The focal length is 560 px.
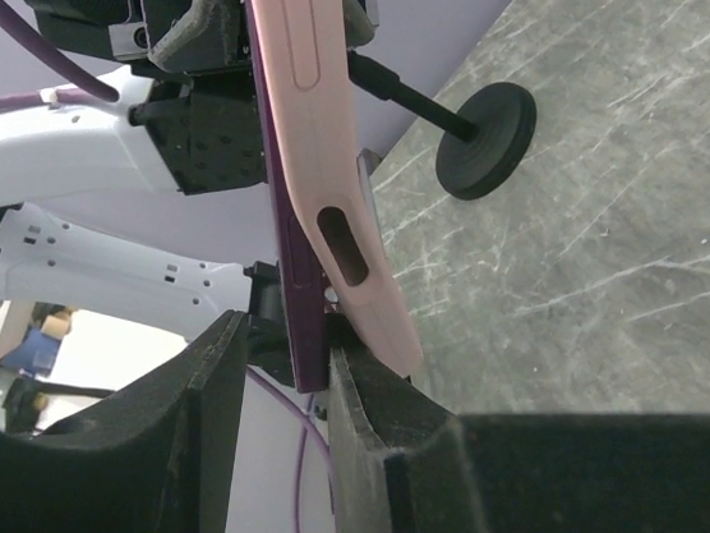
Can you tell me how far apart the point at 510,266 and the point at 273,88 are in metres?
0.382

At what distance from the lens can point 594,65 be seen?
43.3 cm

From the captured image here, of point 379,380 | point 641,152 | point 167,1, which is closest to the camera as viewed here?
point 379,380

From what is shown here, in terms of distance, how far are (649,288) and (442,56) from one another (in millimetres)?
392

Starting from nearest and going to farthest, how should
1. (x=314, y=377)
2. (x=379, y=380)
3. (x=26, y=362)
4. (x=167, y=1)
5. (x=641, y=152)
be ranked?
(x=379, y=380), (x=314, y=377), (x=167, y=1), (x=641, y=152), (x=26, y=362)

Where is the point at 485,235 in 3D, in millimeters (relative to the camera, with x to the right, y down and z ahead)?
(107, -26, 470)

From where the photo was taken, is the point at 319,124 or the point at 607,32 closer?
the point at 319,124

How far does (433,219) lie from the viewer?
544 millimetres

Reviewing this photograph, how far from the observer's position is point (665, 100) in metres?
0.368

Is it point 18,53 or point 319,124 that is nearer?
point 319,124

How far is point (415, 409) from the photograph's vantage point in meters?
0.082

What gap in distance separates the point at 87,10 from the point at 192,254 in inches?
23.41

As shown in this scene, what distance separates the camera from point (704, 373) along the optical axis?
29.5 centimetres

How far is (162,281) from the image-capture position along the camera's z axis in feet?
1.399

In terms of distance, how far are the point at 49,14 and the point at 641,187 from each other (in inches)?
13.60

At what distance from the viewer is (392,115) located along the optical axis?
680mm

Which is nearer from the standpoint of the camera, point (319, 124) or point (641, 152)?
point (319, 124)

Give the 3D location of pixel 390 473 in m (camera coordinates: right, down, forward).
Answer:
(0.003, 0.017, 0.045)

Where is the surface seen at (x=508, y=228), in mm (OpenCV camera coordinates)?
(121, -31, 451)

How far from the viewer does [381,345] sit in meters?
0.113

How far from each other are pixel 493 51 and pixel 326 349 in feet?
1.686

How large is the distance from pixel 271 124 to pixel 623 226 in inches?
13.14

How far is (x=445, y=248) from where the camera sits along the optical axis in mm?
511
